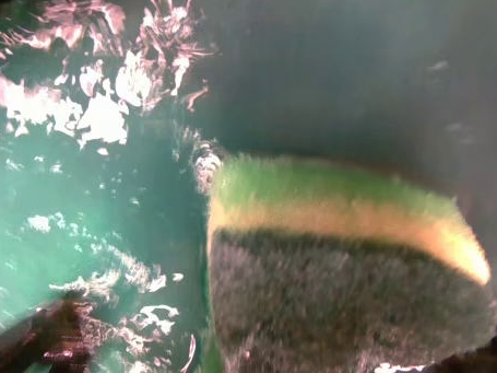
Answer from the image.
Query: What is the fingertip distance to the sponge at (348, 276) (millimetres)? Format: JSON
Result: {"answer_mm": 38}
